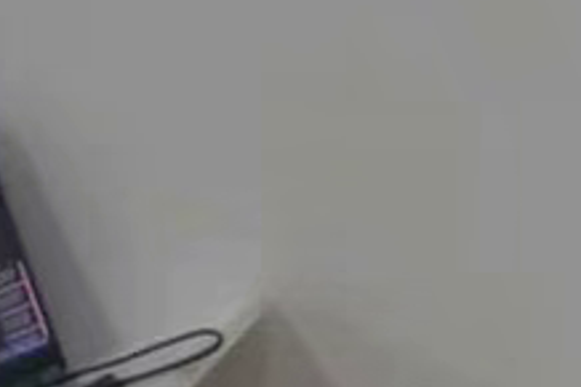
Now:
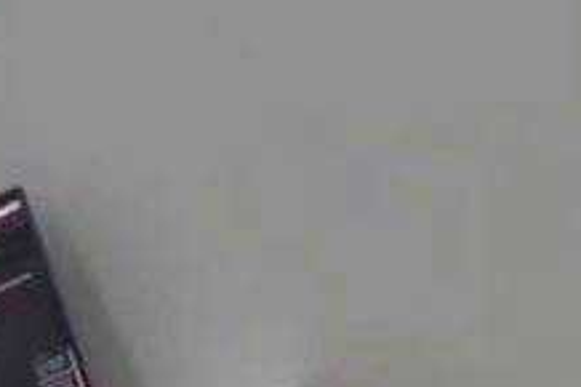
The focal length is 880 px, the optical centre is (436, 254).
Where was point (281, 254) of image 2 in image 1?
[235, 168]
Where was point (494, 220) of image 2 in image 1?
[451, 134]
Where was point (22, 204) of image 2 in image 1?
out of view
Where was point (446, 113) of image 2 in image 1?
[404, 23]
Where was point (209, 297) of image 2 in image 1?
[162, 211]
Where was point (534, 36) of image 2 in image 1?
out of view
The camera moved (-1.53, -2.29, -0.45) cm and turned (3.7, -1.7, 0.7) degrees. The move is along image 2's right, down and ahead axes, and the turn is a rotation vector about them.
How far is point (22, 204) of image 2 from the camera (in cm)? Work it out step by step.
In image 1: out of view, so can't triangulate
Depth ≈ 76.7 cm
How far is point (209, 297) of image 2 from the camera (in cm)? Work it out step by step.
In image 1: (162, 211)
Lens distortion: small
With the camera's turn undone = (162, 211) rotated by (-3.7, 1.7, -0.7) degrees = (190, 271)
Parallax in y = 271 − 297 = -26 px
Pixels from centre = 271 − 254 = 17 px
Depth = (focal length × move down − pixels from centre × move ahead) ÷ parallax = (880 × (-2.29) − 17 × (-0.45)) ÷ (-26) = (-2015.2 − (-7.65)) ÷ (-26) = -2007.55 ÷ (-26) = 77.2 cm
